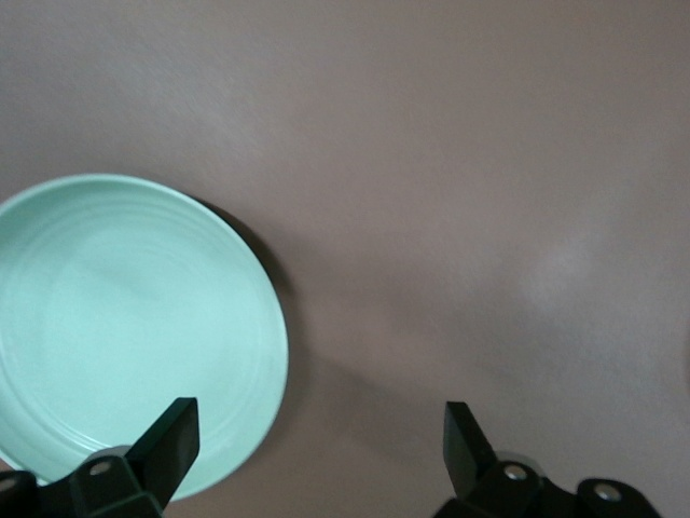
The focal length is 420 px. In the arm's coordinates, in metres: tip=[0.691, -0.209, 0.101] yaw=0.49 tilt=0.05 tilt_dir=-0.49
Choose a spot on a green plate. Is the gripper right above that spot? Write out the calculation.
Green plate: pixel (137, 304)
Spot straight below the gripper: (327, 338)
Gap right in the picture ≈ -0.118 m
Gap up in the picture ≈ 0.025 m
Picture right, in the arm's axes = (cos(yaw), sin(yaw)) = (cos(0.49), sin(0.49)) = (0.882, 0.471)
Picture up, in the arm's axes = (-sin(yaw), cos(yaw)) = (-0.471, 0.882)
Move = gap right × picture right + gap up × picture up = -0.118 × (0.882, 0.471) + 0.025 × (-0.471, 0.882) = (-0.116, -0.034) m
New position = tip + move = (0.691, -0.209) + (-0.116, -0.034) = (0.575, -0.243) m
Length of the move = √((-0.116)² + (-0.034)²) = 0.121 m
Lined up (within 0.02 m)? 0.121 ≥ 0.02, so no
